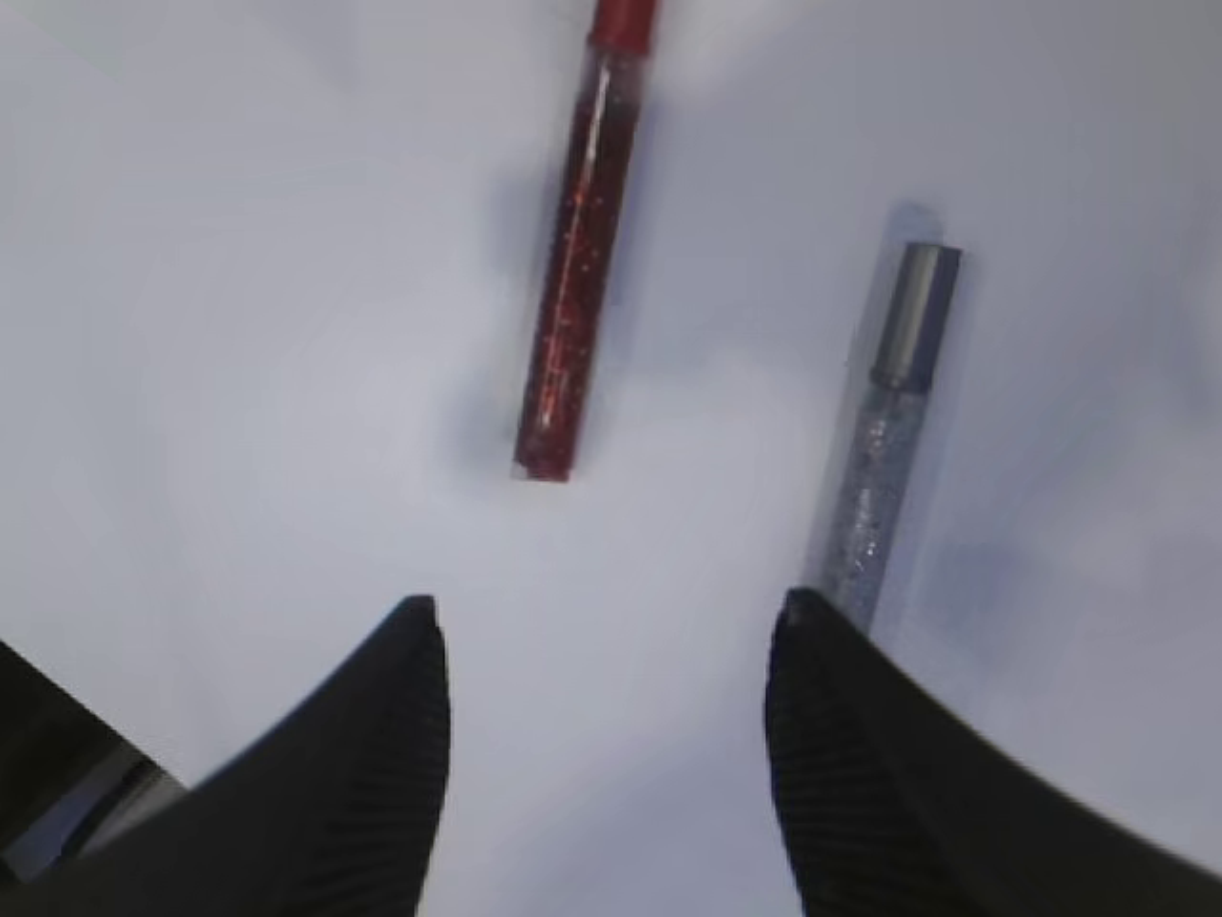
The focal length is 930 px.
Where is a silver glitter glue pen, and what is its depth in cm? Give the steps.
Location: (888, 415)
Edges: (856, 427), (917, 442)
Apparent size = sqrt((917 - 856)**2 + (442 - 427)**2) = 63 px
True size ~ 1.4 cm
Distance from the camera = focal length * true size / apparent size = 930 * 1.4 / 63 = 20.7 cm
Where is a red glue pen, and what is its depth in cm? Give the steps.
Location: (613, 81)
Edges: (555, 232), (613, 243)
Apparent size = sqrt((613 - 555)**2 + (243 - 232)**2) = 59 px
True size ~ 1.3 cm
Distance from the camera = focal length * true size / apparent size = 930 * 1.3 / 59 = 20.5 cm
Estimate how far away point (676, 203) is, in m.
0.217
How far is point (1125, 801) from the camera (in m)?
0.249
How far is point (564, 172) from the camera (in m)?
0.205
